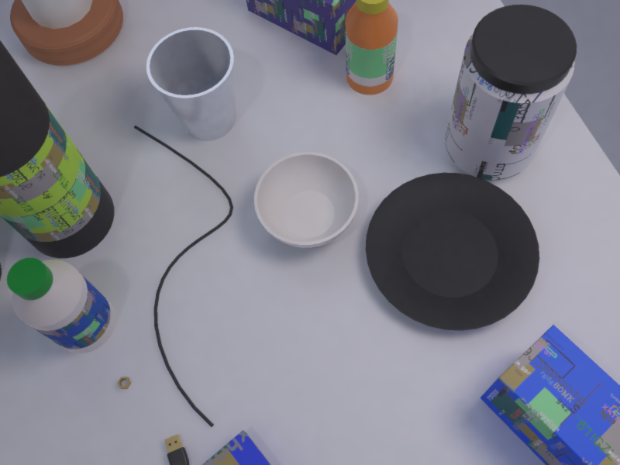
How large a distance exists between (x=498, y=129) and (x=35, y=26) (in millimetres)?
501

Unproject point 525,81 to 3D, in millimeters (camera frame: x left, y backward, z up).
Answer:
(-166, -513, 116)

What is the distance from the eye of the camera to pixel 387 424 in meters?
0.560

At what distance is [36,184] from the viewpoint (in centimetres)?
52.8

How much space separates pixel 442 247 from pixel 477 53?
0.181 m

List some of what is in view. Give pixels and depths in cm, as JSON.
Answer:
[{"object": "plug", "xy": [176, 451], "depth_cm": 55.2}, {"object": "bottle", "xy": [60, 304], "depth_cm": 52.1}, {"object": "jar", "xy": [508, 90], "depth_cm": 52.4}, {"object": "cup", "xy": [193, 74], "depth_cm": 67.7}]

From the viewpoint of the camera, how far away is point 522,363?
49.5 centimetres

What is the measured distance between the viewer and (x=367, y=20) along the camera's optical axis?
612 millimetres

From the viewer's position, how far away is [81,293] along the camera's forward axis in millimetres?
535

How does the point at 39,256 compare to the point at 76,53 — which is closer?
the point at 39,256

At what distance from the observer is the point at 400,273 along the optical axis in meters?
0.606

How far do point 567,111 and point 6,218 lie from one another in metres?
0.544

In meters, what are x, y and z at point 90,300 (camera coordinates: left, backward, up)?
(0.182, -0.552, -0.056)

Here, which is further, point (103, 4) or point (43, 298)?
point (103, 4)

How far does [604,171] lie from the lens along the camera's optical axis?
64.6cm

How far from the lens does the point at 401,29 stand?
733 millimetres

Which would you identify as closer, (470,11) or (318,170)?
(318,170)

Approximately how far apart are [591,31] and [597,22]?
0.097ft
